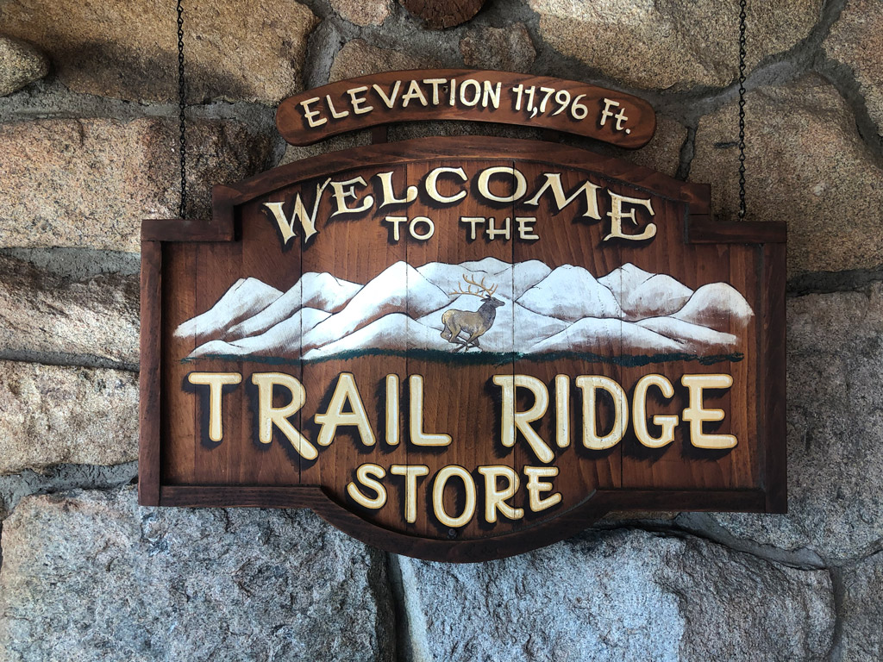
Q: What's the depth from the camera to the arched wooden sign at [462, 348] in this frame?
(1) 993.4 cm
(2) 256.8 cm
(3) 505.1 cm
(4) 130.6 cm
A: 4
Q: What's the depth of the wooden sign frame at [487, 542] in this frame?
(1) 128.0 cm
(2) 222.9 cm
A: 1
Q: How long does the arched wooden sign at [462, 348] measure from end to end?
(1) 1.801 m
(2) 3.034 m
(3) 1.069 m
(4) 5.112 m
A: 3
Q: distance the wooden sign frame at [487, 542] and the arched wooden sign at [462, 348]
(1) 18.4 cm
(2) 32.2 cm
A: 2
